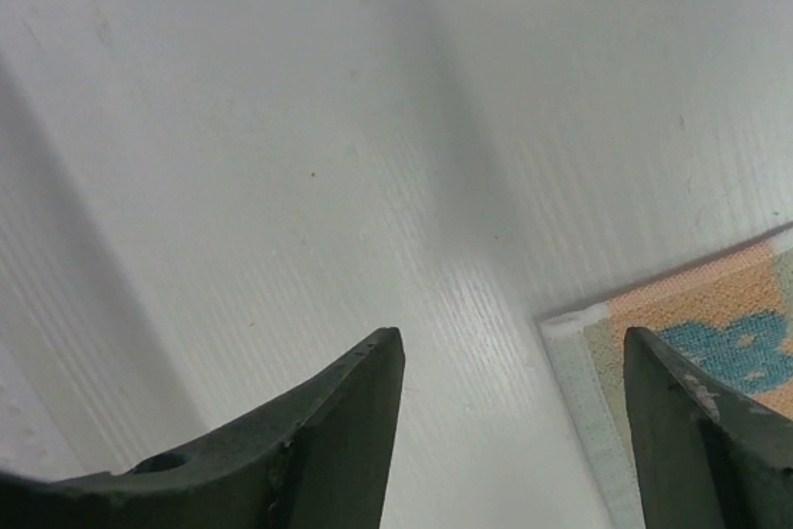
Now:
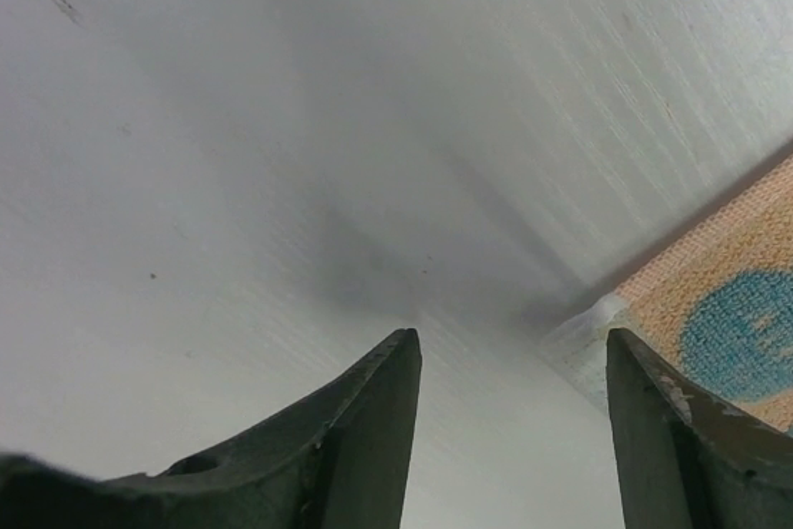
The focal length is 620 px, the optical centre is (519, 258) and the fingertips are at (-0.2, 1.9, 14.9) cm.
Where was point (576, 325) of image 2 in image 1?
[569, 320]
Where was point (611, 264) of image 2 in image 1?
[606, 285]
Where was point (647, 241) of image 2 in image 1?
[636, 276]
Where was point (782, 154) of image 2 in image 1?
[737, 247]
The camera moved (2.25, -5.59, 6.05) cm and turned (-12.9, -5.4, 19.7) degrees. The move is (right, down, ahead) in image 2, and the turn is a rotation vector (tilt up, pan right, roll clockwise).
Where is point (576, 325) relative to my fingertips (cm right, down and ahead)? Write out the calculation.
Same point in image 1: (569, 320)
Lens distortion: small
Corrected for the turn = (569, 320) rotated by (12.9, 5.4, -19.7) degrees = (622, 151)
Shift in y = 151 - 325 = -174 px
Pixels from centre = 151 - 258 = -107 px
Depth = (focal length · move down - pixels from centre · move ahead) / shift = (620 · (-5.59) - (-107) · 6.05) / (-174) = (-3465.8 - (-647.35)) / (-174) = -2818.45 / (-174) = 16.2 cm
Right of the camera = (x - centre x) · depth / focal length = (576 - 519) · 16.2 / 620 = 1.5 cm
Down from the camera = (y - centre y) · depth / focal length = (325 - 258) · 16.2 / 620 = 1.8 cm
From the fingertips = (right, down, depth) - fingertips = (1.5, 1.8, 16.2) - (-0.2, 1.9, 14.9) = (1.7, -0.1, 1.3) cm
Is that point where the fingertips would close? maybe
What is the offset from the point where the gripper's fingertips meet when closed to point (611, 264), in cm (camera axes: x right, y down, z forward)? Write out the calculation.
Same point in image 1: (606, 285)
Lens distortion: small
Corrected for the turn = (606, 285) rotated by (12.9, 5.4, -19.7) degrees = (648, 103)
Shift in y = 103 - 264 = -161 px
Pixels from centre = 103 - 258 = -155 px
Depth = (focal length · move down - pixels from centre · move ahead) / shift = (620 · (-5.59) - (-155) · 6.05) / (-161) = (-3465.8 - (-937.75)) / (-161) = -2528.05 / (-161) = 15.7 cm
Right of the camera = (x - centre x) · depth / focal length = (611 - 519) · 15.7 / 620 = 2.3 cm
Down from the camera = (y - centre y) · depth / focal length = (264 - 258) · 15.7 / 620 = 0.2 cm
From the fingertips = (right, down, depth) - fingertips = (2.3, 0.2, 15.7) - (-0.2, 1.9, 14.9) = (2.5, -1.7, 0.8) cm
Is that point where the fingertips would close? no
